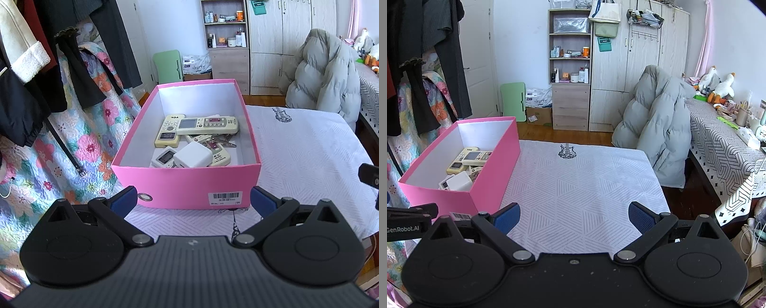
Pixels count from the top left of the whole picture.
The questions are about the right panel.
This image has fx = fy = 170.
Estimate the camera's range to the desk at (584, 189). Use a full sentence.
The desk at (584, 189) appears at a camera distance of 39.3 centimeters.
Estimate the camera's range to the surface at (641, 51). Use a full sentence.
The surface at (641, 51) appears at a camera distance of 158.7 centimeters.
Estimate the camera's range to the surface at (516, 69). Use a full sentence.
The surface at (516, 69) appears at a camera distance of 210.9 centimeters.
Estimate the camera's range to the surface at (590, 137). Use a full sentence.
The surface at (590, 137) appears at a camera distance of 214.1 centimeters.
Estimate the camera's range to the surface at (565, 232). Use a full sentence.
The surface at (565, 232) appears at a camera distance of 30.3 centimeters.
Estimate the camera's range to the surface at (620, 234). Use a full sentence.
The surface at (620, 234) appears at a camera distance of 29.9 centimeters.
